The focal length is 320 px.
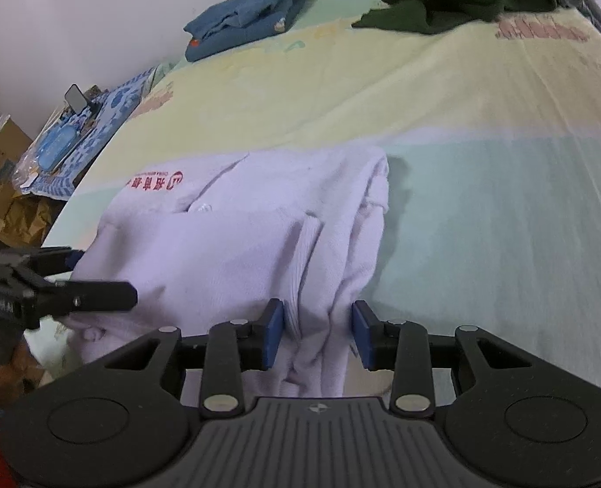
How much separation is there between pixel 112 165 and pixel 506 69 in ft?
1.742

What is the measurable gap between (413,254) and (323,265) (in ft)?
0.205

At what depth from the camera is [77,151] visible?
2.124 ft

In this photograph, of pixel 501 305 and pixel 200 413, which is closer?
pixel 200 413

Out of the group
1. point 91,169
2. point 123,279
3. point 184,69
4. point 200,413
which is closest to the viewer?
point 200,413

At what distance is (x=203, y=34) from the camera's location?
51.7 cm

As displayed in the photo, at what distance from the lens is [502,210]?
16.8cm

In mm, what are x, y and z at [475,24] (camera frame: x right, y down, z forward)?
(211, -266, 288)

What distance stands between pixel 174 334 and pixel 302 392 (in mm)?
66

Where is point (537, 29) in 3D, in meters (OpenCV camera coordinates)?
(0.278, -0.252, 0.245)

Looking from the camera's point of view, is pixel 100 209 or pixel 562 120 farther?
pixel 100 209

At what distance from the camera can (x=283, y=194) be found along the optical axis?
204 mm

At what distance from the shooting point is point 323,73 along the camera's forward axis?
33.5 cm

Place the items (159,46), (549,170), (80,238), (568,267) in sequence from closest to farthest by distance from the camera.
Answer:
(568,267) → (549,170) → (80,238) → (159,46)

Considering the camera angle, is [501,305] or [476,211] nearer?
[501,305]

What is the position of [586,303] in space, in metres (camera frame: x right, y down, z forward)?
(0.148, 0.034, 0.119)

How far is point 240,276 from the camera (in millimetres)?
160

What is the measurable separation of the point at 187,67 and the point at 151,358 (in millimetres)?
648

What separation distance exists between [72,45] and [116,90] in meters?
0.361

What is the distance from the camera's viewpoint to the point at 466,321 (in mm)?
148

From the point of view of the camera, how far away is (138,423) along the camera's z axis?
0.050 meters

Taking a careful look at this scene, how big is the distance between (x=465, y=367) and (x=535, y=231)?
0.430 ft

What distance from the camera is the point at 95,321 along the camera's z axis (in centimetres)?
19.0
